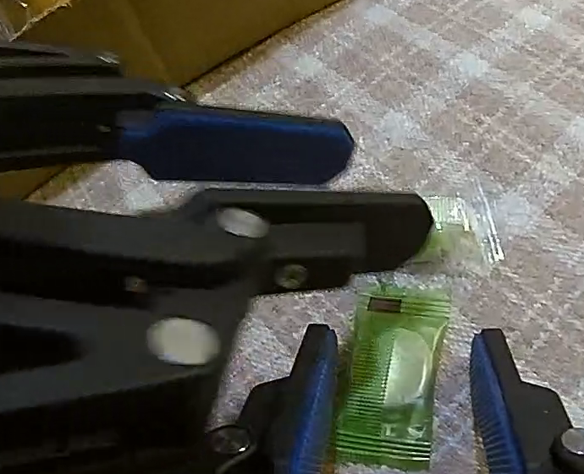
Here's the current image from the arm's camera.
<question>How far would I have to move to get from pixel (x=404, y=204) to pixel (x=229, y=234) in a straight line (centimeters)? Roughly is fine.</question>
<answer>Looks like 4 centimeters.</answer>
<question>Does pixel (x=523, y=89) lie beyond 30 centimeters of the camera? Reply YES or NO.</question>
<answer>NO.</answer>
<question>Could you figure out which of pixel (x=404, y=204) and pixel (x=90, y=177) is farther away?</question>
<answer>The farther one is pixel (x=90, y=177).</answer>
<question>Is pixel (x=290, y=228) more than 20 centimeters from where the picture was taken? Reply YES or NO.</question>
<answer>NO.</answer>
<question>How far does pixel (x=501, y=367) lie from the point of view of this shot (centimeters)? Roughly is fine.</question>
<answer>That's 9 centimeters.</answer>
